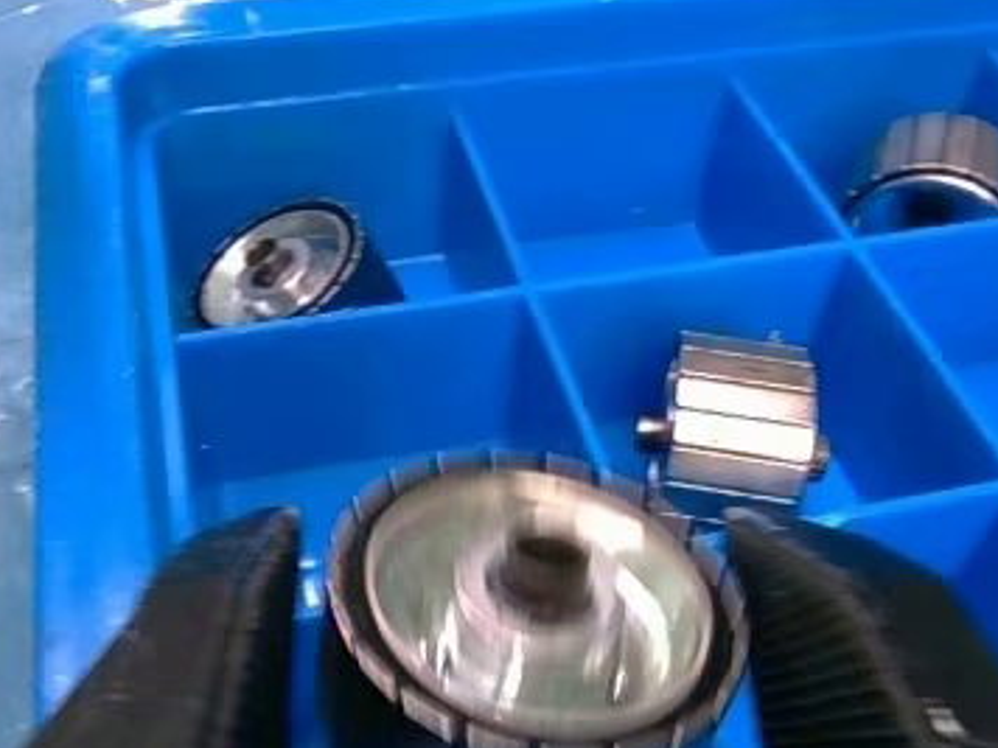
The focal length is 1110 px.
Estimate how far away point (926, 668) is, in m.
0.071
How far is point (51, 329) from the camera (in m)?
0.147
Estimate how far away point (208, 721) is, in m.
0.070
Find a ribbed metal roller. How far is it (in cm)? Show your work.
Position in the image: (536, 631)
Edge pixels: (324, 663), (732, 694)
Apparent size = √((732 − 324)² + (694 − 663)²) = 409 px
Actual size ≈ 3.4 cm
Depth = focal length × actual size ÷ apparent size = 1110 × 3.4 ÷ 409 = 9.2 cm
